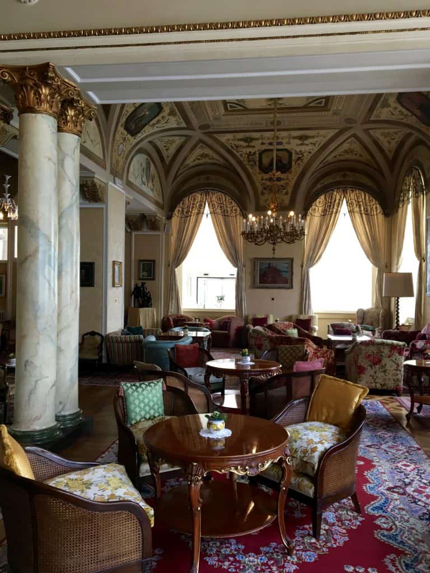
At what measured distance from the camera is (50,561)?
2281 millimetres

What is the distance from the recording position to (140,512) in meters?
2.41

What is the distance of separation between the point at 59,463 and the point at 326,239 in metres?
11.8

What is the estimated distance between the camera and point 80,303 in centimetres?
930

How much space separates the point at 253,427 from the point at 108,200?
7007mm

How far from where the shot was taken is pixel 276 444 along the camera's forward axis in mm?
2871

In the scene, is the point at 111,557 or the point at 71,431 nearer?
the point at 111,557

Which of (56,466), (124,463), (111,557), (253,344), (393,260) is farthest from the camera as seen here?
(393,260)

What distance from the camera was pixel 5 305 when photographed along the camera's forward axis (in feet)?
44.9

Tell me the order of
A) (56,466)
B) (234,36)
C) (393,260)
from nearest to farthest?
(56,466)
(234,36)
(393,260)

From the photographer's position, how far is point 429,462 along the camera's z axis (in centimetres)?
454

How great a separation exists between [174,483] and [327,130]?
32.5 feet

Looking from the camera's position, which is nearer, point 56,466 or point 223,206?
point 56,466

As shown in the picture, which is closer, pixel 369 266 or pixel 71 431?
pixel 71 431

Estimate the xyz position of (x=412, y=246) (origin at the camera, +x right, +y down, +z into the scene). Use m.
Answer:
(5.22, -1.06, 12.35)

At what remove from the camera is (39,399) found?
464 centimetres

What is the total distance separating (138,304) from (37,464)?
10.8m

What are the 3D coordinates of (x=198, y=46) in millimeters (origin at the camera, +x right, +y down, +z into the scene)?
(-158, -2304, 4473)

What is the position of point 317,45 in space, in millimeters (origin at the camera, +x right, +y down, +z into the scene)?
(960, -2258, 4363)

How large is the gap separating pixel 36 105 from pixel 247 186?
9.43 m

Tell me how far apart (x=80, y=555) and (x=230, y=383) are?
6.18m

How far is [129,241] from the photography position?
1398 cm

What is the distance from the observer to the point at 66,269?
5.16 m
